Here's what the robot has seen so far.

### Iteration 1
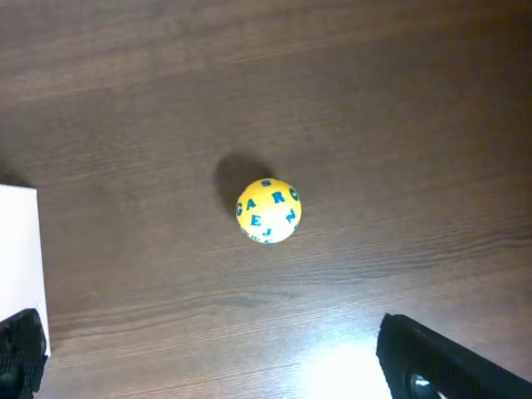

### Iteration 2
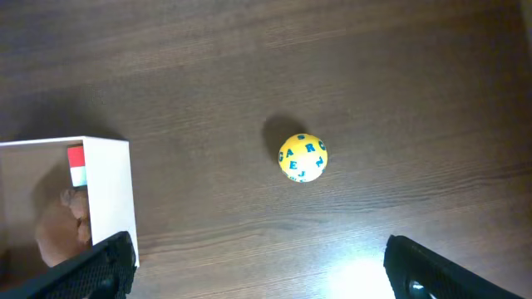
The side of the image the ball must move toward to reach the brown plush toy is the left.
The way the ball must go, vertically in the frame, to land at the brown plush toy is down.
